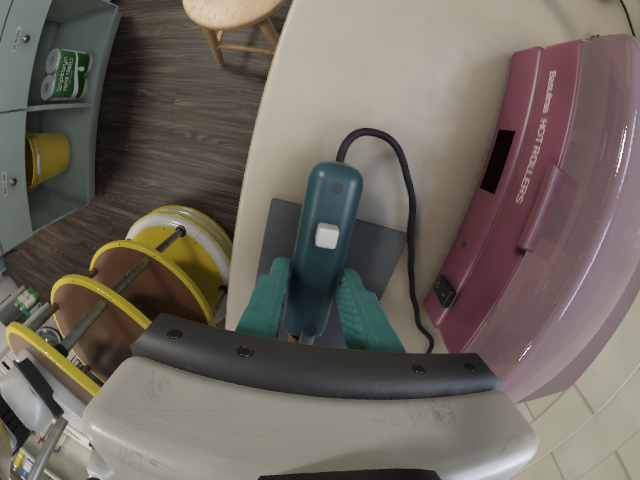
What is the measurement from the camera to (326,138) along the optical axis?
6.67 inches

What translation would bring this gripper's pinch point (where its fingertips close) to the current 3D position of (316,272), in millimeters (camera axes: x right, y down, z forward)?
(2, -7, -20)

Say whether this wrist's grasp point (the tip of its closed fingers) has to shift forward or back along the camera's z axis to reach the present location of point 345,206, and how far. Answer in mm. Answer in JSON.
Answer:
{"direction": "back", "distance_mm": 37}

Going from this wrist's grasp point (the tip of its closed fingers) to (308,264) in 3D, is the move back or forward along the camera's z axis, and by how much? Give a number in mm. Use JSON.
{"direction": "back", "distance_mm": 22}

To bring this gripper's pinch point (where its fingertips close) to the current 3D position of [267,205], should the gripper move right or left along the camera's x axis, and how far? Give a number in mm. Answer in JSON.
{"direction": "left", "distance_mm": 35}

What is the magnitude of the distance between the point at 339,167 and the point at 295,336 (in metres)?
0.13

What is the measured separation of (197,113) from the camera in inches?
35.55

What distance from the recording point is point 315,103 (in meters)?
0.16

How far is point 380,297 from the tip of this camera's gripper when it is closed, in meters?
0.07

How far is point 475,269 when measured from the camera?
159 mm

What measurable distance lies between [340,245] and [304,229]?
2.4 cm

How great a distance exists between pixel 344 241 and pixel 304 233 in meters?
0.03

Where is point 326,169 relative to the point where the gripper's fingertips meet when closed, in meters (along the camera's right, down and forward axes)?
(0.008, -0.067, -0.043)

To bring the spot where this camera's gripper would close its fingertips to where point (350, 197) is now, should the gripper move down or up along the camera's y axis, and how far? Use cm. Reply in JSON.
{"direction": "up", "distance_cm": 5.2}

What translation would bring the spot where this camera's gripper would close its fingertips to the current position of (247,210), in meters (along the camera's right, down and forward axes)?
(-0.051, -0.050, 0.006)

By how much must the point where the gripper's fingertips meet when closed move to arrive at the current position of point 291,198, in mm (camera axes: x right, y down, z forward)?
(-16, -58, 3)

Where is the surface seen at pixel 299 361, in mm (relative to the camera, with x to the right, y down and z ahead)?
(-5, 32, 63)

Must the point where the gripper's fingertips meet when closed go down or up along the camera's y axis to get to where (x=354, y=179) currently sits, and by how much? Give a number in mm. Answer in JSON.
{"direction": "up", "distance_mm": 62}

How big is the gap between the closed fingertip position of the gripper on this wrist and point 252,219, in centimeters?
6.5

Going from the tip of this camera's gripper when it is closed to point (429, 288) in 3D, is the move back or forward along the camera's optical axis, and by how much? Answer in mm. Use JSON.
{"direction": "forward", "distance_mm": 37}
